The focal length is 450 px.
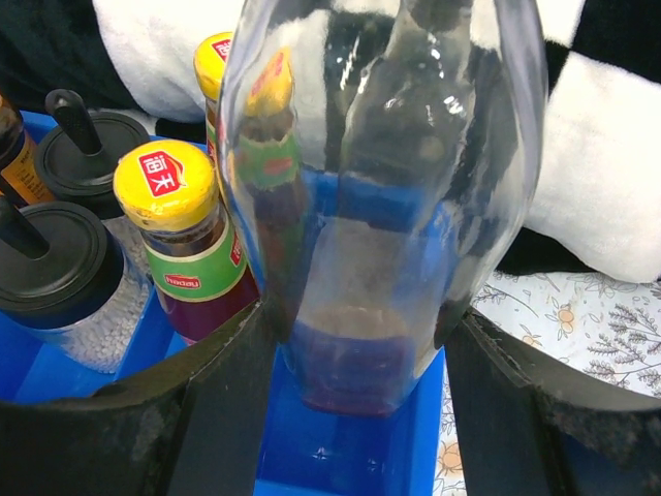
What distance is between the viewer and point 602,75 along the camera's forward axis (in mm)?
254

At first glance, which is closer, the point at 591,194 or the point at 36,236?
the point at 36,236

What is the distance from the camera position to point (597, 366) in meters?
0.327

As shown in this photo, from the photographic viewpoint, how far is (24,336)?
11.57 inches

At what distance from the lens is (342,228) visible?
0.252 feet

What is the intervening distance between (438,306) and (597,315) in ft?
1.064

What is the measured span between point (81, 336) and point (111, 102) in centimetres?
19.6

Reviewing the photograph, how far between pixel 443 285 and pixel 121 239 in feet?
0.800

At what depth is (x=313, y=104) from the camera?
0.067 metres

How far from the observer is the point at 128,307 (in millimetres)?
260

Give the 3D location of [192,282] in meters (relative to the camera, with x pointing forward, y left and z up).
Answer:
(0.188, 0.056, -0.014)

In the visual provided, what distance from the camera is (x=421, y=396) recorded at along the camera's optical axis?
0.229m

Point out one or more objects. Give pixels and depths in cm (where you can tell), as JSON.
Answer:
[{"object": "blue plastic tray", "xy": [364, 454], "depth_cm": 28.7}, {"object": "tall clear glass bottle", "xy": [386, 186]}]

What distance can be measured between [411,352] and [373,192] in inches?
2.16

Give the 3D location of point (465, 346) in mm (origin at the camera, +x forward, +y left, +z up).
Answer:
(110, -34, -25)

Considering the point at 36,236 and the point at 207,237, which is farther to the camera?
the point at 36,236

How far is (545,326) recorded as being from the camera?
1.122ft

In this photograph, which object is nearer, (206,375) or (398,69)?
(398,69)
